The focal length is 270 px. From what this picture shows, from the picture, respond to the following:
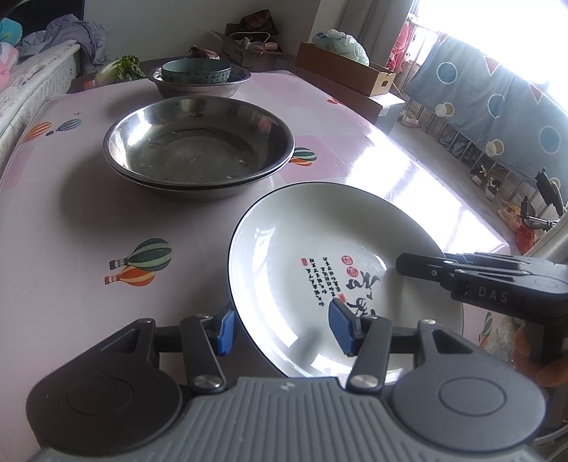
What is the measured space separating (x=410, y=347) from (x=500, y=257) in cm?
17.1

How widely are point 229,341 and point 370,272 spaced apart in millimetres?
137

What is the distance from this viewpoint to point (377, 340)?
81 mm

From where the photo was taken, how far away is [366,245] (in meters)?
0.222

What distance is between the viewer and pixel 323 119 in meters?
0.422

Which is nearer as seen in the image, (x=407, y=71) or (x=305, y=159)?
(x=305, y=159)

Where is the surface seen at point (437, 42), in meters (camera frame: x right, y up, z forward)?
(1.395, 1.858, 1.623)

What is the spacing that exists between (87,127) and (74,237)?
220 mm

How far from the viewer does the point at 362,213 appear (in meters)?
0.226

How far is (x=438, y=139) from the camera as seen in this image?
211.5 centimetres

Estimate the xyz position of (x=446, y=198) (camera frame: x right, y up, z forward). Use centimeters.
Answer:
(25.2, 7.0, 36.0)

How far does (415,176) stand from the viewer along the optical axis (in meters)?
0.372

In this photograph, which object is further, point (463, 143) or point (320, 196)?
point (463, 143)

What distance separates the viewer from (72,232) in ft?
0.571

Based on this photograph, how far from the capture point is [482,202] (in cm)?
159.2

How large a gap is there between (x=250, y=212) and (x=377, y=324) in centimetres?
11.8

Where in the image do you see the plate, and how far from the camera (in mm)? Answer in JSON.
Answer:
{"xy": [320, 227], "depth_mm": 218}

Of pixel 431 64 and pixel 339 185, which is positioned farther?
pixel 431 64
